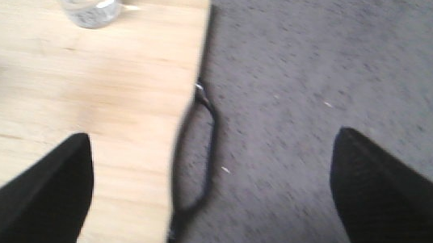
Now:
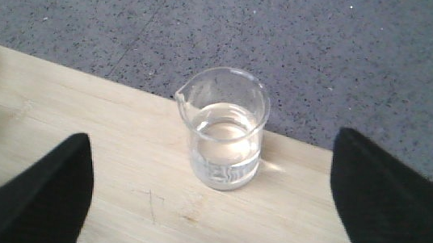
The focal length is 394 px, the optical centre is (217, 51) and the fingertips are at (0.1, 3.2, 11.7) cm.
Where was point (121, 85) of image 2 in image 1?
out of view
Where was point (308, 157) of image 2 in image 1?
out of view
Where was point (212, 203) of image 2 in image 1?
[86, 37]
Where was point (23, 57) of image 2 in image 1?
out of view
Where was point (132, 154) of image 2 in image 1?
[19, 17]
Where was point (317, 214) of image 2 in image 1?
[163, 30]
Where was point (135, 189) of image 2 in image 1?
[26, 38]
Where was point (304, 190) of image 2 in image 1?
[155, 17]
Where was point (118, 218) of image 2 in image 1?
[15, 58]
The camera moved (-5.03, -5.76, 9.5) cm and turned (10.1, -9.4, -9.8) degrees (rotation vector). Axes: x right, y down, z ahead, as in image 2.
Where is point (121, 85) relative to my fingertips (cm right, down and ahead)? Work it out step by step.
Match in image 1: out of view, so can't triangulate
Depth by eye ≈ 30.0 cm
Right of the camera = (x − centre x) × depth ÷ focal length = (121 − 217) × 30.0 ÷ 394 = -7.3 cm
Down from the camera = (y − centre y) × depth ÷ focal length = (85 − 51) × 30.0 ÷ 394 = 2.6 cm
Offset = (right, down, depth) − fingertips = (-7.3, 2.6, 30.0) − (0.1, 3.2, 11.7) = (-7.4, -0.6, 18.3) cm
Between the fingers? no
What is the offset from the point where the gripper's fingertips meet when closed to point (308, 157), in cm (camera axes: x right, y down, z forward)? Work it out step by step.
Match in image 1: out of view, so can't triangulate
Depth by eye ≈ 25.6 cm
Right of the camera = (x − centre x) × depth ÷ focal length = (308 − 217) × 25.6 ÷ 394 = 5.9 cm
Down from the camera = (y − centre y) × depth ÷ focal length = (157 − 51) × 25.6 ÷ 394 = 6.9 cm
Offset = (right, down, depth) − fingertips = (5.9, 6.9, 25.6) − (0.1, 3.2, 11.7) = (5.8, 3.7, 13.9) cm
Between the fingers? no
